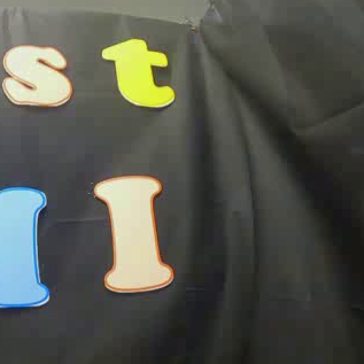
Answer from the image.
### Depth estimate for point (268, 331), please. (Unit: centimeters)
Its depth is about 79 cm.

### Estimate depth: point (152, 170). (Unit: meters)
Somewhere near 0.91 m.

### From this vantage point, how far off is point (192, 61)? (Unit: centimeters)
The depth is 114 cm.

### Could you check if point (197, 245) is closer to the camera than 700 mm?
No.

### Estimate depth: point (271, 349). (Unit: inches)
Looks like 30 in.

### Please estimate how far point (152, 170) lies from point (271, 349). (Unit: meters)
Close to 0.54 m.

